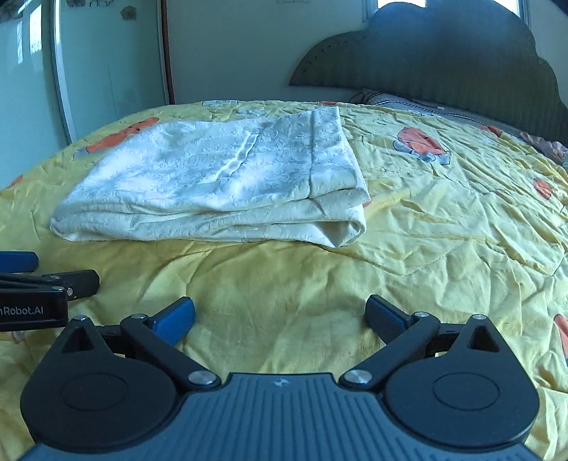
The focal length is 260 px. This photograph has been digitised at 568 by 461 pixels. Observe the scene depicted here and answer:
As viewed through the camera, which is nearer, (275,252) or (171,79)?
(275,252)

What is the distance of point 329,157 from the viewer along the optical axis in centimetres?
21.1

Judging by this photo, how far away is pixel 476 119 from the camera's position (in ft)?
3.307

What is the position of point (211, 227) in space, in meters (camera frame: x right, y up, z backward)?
(-0.048, 0.007, -0.179)

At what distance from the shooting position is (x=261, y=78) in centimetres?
125.7

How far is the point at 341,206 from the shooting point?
17.8 cm

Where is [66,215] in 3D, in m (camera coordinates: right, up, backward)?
(-0.184, 0.020, -0.174)

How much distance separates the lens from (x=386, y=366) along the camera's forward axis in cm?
6.0

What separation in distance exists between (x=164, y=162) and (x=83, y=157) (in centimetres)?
26.5

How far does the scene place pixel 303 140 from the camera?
0.851 ft

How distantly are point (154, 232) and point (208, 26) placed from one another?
4.986 ft

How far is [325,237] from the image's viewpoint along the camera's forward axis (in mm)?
191

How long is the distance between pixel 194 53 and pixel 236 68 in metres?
0.284

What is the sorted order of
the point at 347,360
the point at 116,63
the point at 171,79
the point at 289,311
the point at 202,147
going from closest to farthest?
1. the point at 347,360
2. the point at 289,311
3. the point at 202,147
4. the point at 116,63
5. the point at 171,79

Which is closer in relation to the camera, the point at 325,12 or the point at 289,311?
the point at 289,311

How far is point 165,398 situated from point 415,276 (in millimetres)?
163

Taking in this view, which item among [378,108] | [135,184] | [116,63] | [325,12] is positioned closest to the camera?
[135,184]

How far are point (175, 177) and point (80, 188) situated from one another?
0.096 m

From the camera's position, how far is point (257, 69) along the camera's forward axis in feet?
4.027

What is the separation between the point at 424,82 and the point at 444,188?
1245 millimetres

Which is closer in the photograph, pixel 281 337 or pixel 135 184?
pixel 281 337

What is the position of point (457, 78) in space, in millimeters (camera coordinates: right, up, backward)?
(940, 850, -990)

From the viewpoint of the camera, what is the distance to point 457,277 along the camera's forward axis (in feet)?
0.509
